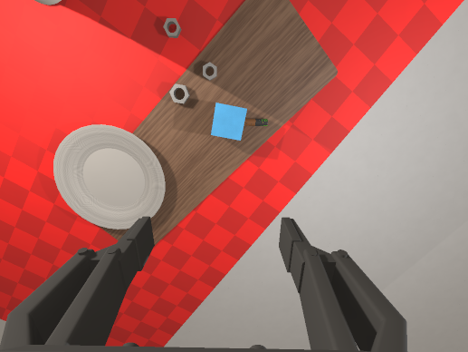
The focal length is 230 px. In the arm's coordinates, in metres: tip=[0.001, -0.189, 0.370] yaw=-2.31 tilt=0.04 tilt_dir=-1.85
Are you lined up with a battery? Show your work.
Battery: at (255, 122)
Going straight down, the gripper lands at: (219, 145)
Gap right in the image: about 0.073 m
Gap up in the image: about 0.046 m
Image right, in the arm's axes = (cos(yaw), sin(yaw)) = (cos(-2.31), sin(-2.31)) = (-0.674, -0.739)
Image up, in the arm's axes = (-sin(yaw), cos(yaw)) = (0.739, -0.674)
Move = gap right * image right + gap up * image up = 0.073 * (-0.674, -0.739) + 0.046 * (0.739, -0.674) = (-0.015, -0.085) m
Target = tip + move = (0.001, -0.189) + (-0.015, -0.085) = (-0.014, -0.274) m
Distance to move = sqrt((-0.015)^2 + (-0.085)^2) = 0.086 m
Lined up (within 0.02 m)? 0.086 >= 0.02, so no
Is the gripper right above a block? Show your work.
Block: at (228, 122)
Going straight down, the gripper lands at: (219, 145)
Gap right in the image: about 0.017 m
Gap up in the image: about 0.051 m
Image right, in the arm's axes = (cos(yaw), sin(yaw)) = (cos(-2.31), sin(-2.31)) = (-0.674, -0.739)
Image up, in the arm's axes = (-sin(yaw), cos(yaw)) = (0.739, -0.674)
Move = gap right * image right + gap up * image up = 0.017 * (-0.674, -0.739) + 0.051 * (0.739, -0.674) = (0.026, -0.047) m
Target = tip + move = (0.001, -0.189) + (0.026, -0.047) = (0.027, -0.236) m
Distance to move = sqrt(0.026^2 + (-0.047)^2) = 0.054 m
Lined up (within 0.02 m)? 0.054 >= 0.02, so no
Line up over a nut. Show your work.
Nut: at (175, 89)
Going straight down, the gripper lands at: (219, 145)
Gap right in the image: about -0.083 m
Gap up in the image: about 0.107 m
Image right, in the arm's axes = (cos(yaw), sin(yaw)) = (cos(-2.31), sin(-2.31)) = (-0.674, -0.739)
Image up, in the arm's axes = (-sin(yaw), cos(yaw)) = (0.739, -0.674)
Move = gap right * image right + gap up * image up = -0.083 * (-0.674, -0.739) + 0.107 * (0.739, -0.674) = (0.135, -0.011) m
Target = tip + move = (0.001, -0.189) + (0.135, -0.011) = (0.136, -0.200) m
Distance to move = sqrt(0.135^2 + (-0.011)^2) = 0.135 m
Already lined up (within 0.02 m)? 0.135 >= 0.02, so no
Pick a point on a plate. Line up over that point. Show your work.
Plate: at (109, 176)
Going straight down, the gripper lands at: (219, 145)
Gap right in the image: about -0.246 m
Gap up in the image: about -0.066 m
Image right, in the arm's axes = (cos(yaw), sin(yaw)) = (cos(-2.31), sin(-2.31)) = (-0.674, -0.739)
Image up, in the arm's axes = (-sin(yaw), cos(yaw)) = (0.739, -0.674)
Move = gap right * image right + gap up * image up = -0.246 * (-0.674, -0.739) + (-0.066) * (0.739, -0.674) = (0.117, 0.226) m
Target = tip + move = (0.001, -0.189) + (0.117, 0.226) = (0.118, 0.037) m
Distance to move = sqrt(0.117^2 + 0.226^2) = 0.254 m
Already lined up (within 0.02 m)? 0.254 >= 0.02, so no
